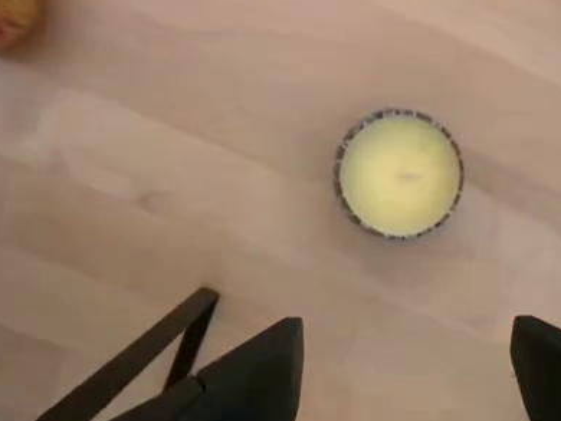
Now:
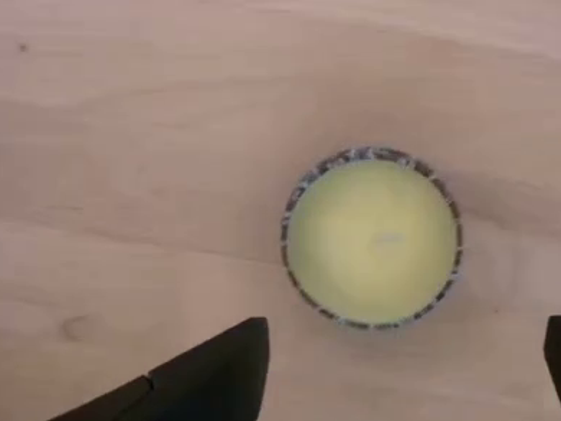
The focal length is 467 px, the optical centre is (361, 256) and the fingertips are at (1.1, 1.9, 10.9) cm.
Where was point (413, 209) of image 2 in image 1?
[433, 157]
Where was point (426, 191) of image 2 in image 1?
[445, 148]
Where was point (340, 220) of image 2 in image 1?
[381, 154]
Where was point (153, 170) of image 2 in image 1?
[239, 93]
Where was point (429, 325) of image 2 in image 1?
[419, 254]
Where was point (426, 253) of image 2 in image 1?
[434, 190]
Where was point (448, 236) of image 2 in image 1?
[453, 181]
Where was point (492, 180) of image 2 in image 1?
[489, 157]
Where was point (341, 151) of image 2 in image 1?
[392, 107]
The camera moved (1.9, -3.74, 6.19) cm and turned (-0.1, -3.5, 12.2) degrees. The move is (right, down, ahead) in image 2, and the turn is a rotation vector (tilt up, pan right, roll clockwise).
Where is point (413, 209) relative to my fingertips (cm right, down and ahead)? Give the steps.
In image 1: (433, 157)
Lens distortion: small
Without the rotation = (433, 157) rotated by (0.1, 3.5, -12.2) degrees = (439, 139)
Disparity in y = 139 − 209 = -70 px
Pixels from centre = 139 − 256 = -117 px
Depth = (focal length × move down − pixels from centre × move ahead) ÷ disparity = (467 × (-3.74) − (-117) × 6.19) ÷ (-70) = (-1746.58 − (-724.23)) ÷ (-70) = -1022.35 ÷ (-70) = 14.6 cm
Right of the camera = (x − centre x) × depth ÷ focal length = (413 − 361) × 14.6 ÷ 467 = 1.6 cm
Down from the camera = (y − centre y) × depth ÷ focal length = (209 − 256) × 14.6 ÷ 467 = -1.5 cm
From the fingertips = (right, down, depth) − fingertips = (1.6, -1.5, 14.6) − (1.1, 1.9, 10.9) = (0.5, -3.4, 3.7) cm
Is that point where the fingertips would close? no
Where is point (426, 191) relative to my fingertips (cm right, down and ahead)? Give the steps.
In image 1: (445, 148)
Lens distortion: small
Without the rotation = (445, 148) rotated by (0.1, 3.5, -12.2) degrees = (449, 127)
Disparity in y = 127 − 191 = -64 px
Pixels from centre = 127 − 256 = -129 px
Depth = (focal length × move down − pixels from centre × move ahead) ÷ disparity = (467 × (-3.74) − (-129) × 6.19) ÷ (-64) = (-1746.58 − (-798.51)) ÷ (-64) = -948.07 ÷ (-64) = 14.8 cm
Right of the camera = (x − centre x) × depth ÷ focal length = (426 − 361) × 14.8 ÷ 467 = 2.1 cm
Down from the camera = (y − centre y) × depth ÷ focal length = (191 − 256) × 14.8 ÷ 467 = -2.1 cm
From the fingertips = (right, down, depth) − fingertips = (2.1, -2.1, 14.8) − (1.1, 1.9, 10.9) = (1.0, -4.0, 3.9) cm
Is that point where the fingertips would close? no
